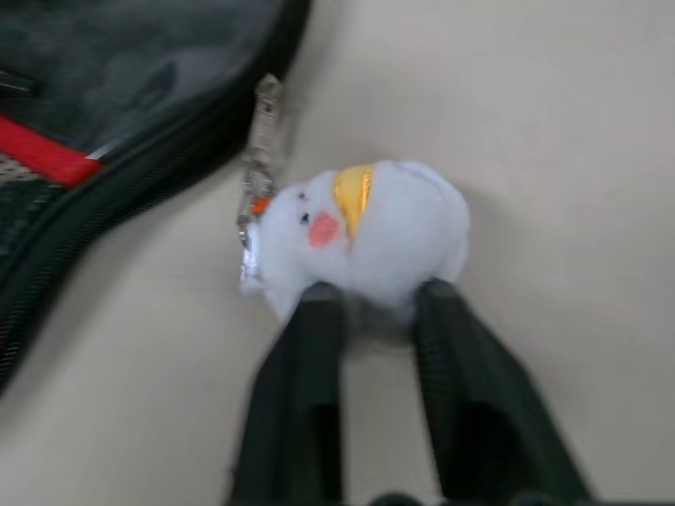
(1) Is point x=21, y=227 nearer the camera than point x=438, y=281, or is it the reverse?
Solution: point x=438, y=281
(2) In this image, which is closer: point x=268, y=110 or point x=400, y=265?
Solution: point x=400, y=265
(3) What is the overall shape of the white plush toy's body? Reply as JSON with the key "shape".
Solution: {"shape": "rounded"}
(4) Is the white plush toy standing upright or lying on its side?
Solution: Lying on its side
(5) Give me the range from the camera to point x=312, y=287. (Unit: centimeters)
Solution: 8.8
(6) I want to know how far point x=169, y=153 is from the camera. (Unit: centimeters)
Solution: 12.4
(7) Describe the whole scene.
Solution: A small white plush charm with a yellow band and a pink cheek lies on a pale surface, with a metallic clasp at one end. Two dark gripper fingers reach toward it from the bottom of the view. At the upper left is part of a dark item with a zipper and red trim.
